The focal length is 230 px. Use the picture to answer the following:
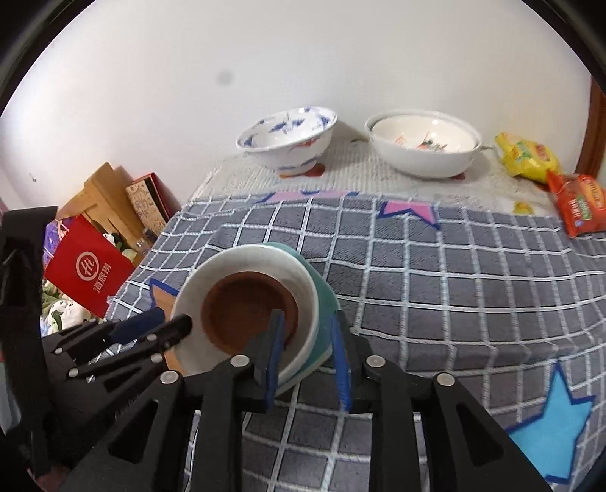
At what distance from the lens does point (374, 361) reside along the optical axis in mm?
77

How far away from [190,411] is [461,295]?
0.241m

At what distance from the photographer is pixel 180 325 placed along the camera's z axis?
0.502 feet

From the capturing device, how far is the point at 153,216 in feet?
2.190

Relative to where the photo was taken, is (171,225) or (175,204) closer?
(171,225)

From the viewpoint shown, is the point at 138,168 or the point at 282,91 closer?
the point at 282,91

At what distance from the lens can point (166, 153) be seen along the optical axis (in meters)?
0.544

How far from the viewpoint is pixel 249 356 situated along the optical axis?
81 millimetres

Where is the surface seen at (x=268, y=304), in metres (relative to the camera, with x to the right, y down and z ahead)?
(-0.031, 0.037, 0.179)

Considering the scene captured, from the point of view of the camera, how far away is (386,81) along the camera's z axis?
0.331 metres

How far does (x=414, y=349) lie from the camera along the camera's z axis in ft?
0.563

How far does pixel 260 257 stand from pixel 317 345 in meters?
0.086

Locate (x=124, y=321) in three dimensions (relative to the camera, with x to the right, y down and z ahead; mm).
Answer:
(-141, 49, 134)

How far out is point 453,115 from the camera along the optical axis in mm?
339

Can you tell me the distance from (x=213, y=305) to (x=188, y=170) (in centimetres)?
57.3

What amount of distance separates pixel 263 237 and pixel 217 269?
0.102 meters
